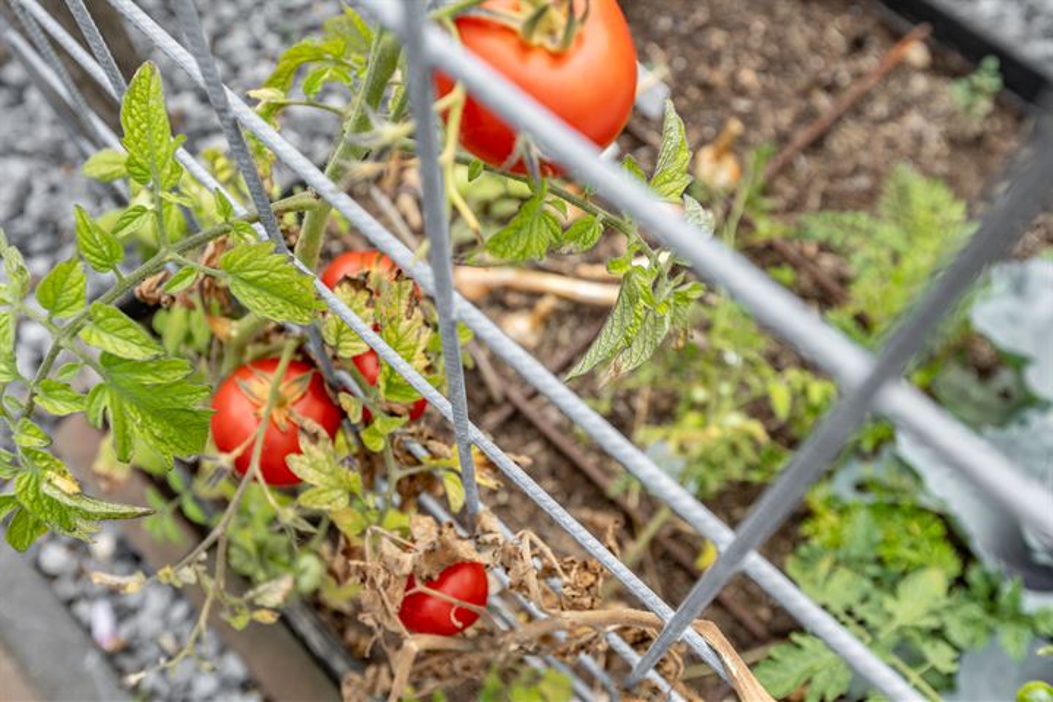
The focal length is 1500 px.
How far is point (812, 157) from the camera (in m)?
1.227
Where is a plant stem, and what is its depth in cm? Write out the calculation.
Pixel: (146, 272)
Endpoints: (24, 413), (310, 193)
Apparent size = √((310 − 24)² + (413 − 193)²) = 361 px
Physical size ≈ 16.0 cm
Depth = focal length × physical size ÷ apparent size = 1500 × 16.0 ÷ 361 = 66.5 cm
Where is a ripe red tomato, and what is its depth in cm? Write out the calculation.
Pixel: (282, 424)
Endpoints: (218, 448), (323, 380)
Apparent size = √((323 − 218)² + (448 − 380)²) = 125 px
Physical size ≈ 6.4 cm
Depth = focal length × physical size ÷ apparent size = 1500 × 6.4 ÷ 125 = 76.8 cm
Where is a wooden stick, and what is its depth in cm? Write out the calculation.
Pixel: (847, 101)
Endpoints: (765, 177), (929, 25)
Apparent size = √((929 − 765)² + (177 − 25)²) = 224 px
Physical size ≈ 18.5 cm
Depth = focal length × physical size ÷ apparent size = 1500 × 18.5 ÷ 224 = 123.9 cm
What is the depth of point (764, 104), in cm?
125.3
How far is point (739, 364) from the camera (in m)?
1.051
